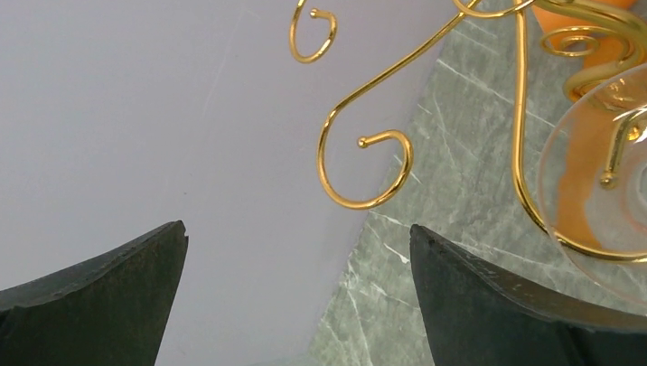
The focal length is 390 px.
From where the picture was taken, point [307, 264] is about 22.7 inches away.
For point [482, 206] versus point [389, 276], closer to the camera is point [482, 206].
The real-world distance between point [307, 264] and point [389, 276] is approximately 4.7 inches.
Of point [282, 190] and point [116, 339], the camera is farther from point [282, 190].
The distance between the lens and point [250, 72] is 16.6 inches.
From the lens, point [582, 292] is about 15.4 inches away.
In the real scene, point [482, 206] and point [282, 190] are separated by 9.8 inches, point to point.
